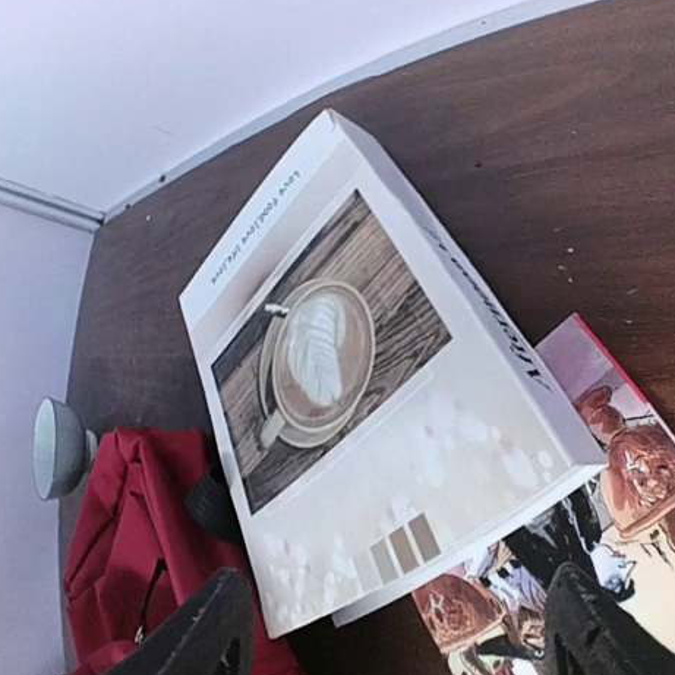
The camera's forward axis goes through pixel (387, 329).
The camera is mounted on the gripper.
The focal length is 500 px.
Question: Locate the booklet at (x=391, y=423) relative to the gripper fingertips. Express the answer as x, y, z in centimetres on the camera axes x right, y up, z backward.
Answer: 0.0, 2.0, -8.6

